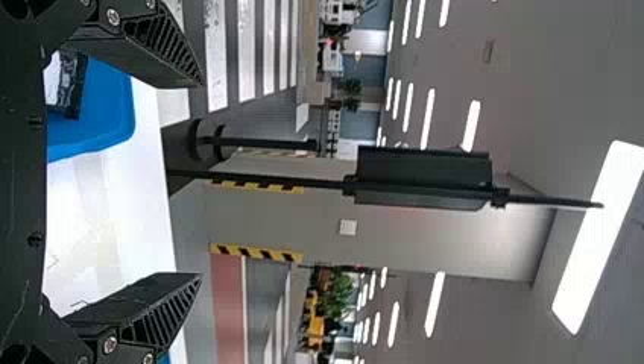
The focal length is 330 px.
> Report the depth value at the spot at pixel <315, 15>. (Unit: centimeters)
About 711.9 centimeters.
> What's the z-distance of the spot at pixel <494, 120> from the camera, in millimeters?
About 3641 millimeters.
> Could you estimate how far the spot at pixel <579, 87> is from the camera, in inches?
About 91.3 inches.
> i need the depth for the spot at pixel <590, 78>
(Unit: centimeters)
About 222.5 centimeters.
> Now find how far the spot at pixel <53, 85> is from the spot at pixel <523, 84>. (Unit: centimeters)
About 363.0 centimeters.
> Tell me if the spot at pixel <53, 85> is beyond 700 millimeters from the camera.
Nope.
